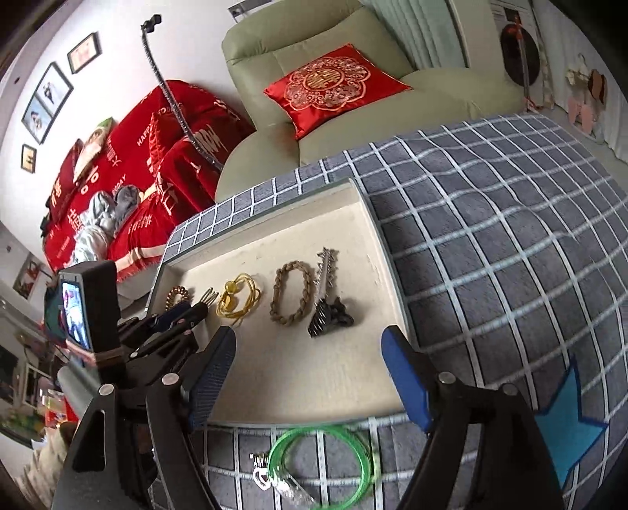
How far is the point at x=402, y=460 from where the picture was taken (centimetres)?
11.1 centimetres.

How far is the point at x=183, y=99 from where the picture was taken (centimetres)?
96.2 centimetres.

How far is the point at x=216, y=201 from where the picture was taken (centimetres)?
58.9 centimetres.

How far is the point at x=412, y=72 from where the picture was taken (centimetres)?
66.6 centimetres.

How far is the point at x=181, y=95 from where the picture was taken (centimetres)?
95.6 centimetres.

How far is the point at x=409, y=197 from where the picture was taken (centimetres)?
22.6 centimetres.

